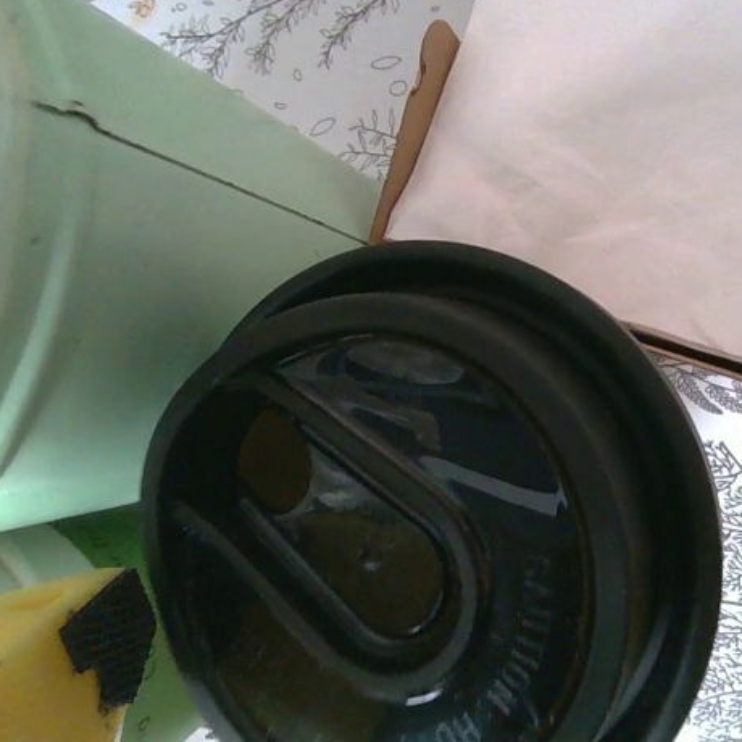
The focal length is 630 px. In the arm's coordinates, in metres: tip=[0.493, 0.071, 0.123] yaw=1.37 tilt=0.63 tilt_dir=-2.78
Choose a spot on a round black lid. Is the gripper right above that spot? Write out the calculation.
Round black lid: at (433, 502)
Where the gripper would land: (459, 594)
Gap right in the image ≈ 0.003 m
Gap up in the image ≈ 0.016 m
Image right, in the arm's axes = (cos(yaw), sin(yaw)) = (cos(1.37), sin(1.37)) = (0.199, 0.980)
Image up, in the arm's axes = (-sin(yaw), cos(yaw)) = (-0.980, 0.199)
Move = gap right · image right + gap up · image up = 0.003 · (0.199, 0.980) + 0.016 · (-0.980, 0.199) = (-0.015, 0.006) m
New position = tip + move = (0.493, 0.071) + (-0.015, 0.006) = (0.478, 0.077) m
Distance to move = √((-0.015)² + 0.006²) = 0.016 m
Lined up (within 0.02 m)? 0.016 < 0.02, so yes
